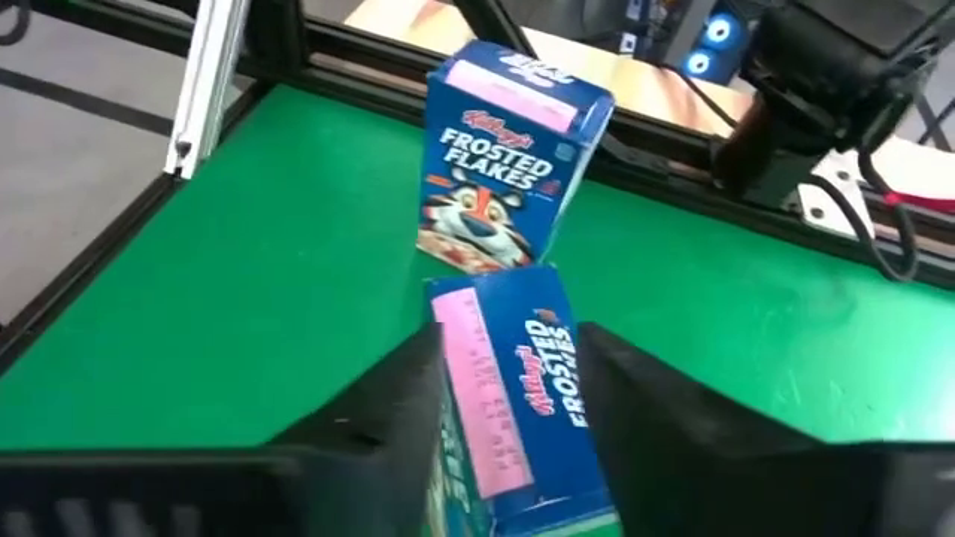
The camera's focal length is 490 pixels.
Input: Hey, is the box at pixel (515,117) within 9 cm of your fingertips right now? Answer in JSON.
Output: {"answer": false}
